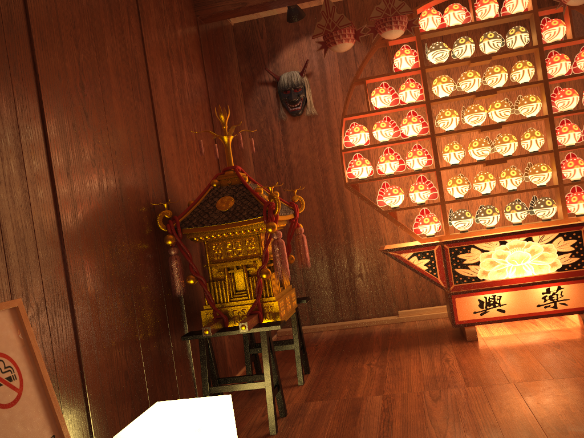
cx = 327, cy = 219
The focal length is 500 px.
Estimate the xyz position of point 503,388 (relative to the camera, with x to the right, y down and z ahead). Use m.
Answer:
(0.79, 0.76, 2.27)

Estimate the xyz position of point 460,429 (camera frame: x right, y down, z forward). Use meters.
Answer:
(0.51, 0.81, 1.93)

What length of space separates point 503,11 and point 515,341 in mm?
2103

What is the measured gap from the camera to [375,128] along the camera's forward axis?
3.32 m

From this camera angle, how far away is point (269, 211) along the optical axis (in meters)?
2.25

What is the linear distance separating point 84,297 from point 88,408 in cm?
37

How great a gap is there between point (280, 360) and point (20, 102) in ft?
7.32

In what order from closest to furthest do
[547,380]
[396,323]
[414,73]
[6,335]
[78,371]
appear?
1. [6,335]
2. [78,371]
3. [547,380]
4. [414,73]
5. [396,323]

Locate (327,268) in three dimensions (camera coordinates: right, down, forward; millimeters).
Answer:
(3, 398, 4019)

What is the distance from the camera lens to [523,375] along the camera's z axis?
2.39 meters

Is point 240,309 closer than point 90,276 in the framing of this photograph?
No

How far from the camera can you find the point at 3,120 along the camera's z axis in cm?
150

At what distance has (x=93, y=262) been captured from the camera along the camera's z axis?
1.83 meters

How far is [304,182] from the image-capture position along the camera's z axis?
4025 millimetres

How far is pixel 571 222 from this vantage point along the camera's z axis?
3.15 meters

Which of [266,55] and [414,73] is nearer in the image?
[414,73]

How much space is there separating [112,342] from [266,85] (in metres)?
2.68

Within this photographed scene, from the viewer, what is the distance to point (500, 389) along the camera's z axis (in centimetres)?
226

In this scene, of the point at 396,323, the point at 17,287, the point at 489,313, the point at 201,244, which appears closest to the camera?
the point at 17,287

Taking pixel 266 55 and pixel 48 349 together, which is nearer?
pixel 48 349

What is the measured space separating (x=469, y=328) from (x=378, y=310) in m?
0.99

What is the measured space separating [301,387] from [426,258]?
111 cm

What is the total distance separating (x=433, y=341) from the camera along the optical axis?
10.4 ft
